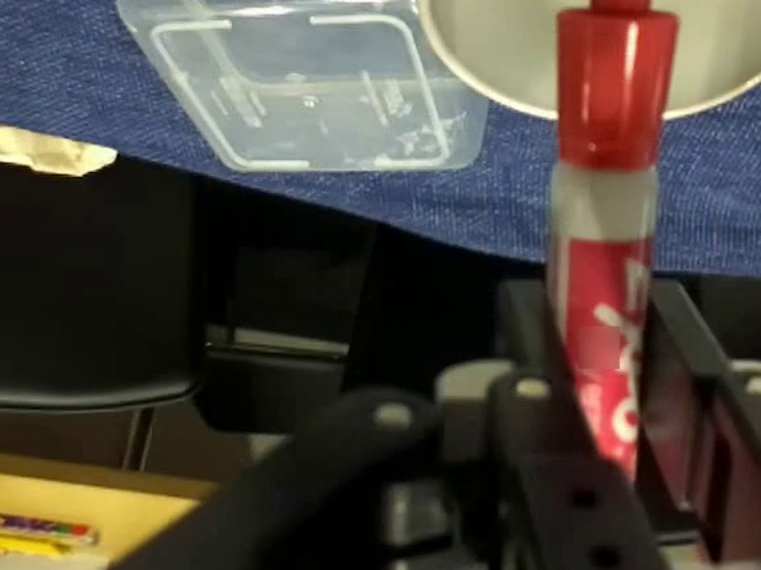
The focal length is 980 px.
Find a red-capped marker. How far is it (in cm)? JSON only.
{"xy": [612, 33], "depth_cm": 14.5}
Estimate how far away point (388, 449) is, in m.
0.113
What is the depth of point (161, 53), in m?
0.359
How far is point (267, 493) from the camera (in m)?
0.105
